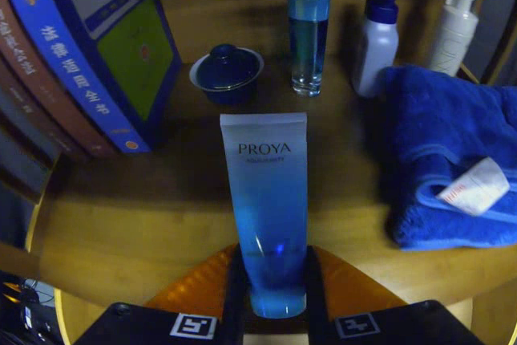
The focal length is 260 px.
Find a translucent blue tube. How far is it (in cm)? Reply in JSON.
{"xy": [265, 136], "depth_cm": 9.7}
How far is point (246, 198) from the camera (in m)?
0.104
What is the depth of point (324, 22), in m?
0.194
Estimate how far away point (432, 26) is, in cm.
27.6
